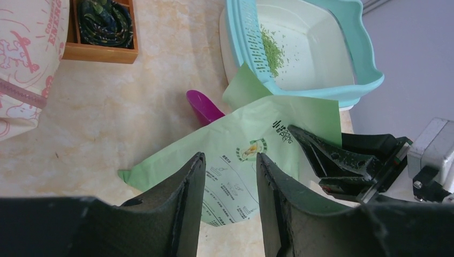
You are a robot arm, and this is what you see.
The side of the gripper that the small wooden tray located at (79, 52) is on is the left.
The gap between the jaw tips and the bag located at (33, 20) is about 294 mm.
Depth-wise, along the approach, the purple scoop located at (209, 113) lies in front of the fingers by 258 mm.
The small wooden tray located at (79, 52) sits 366 mm from the camera.
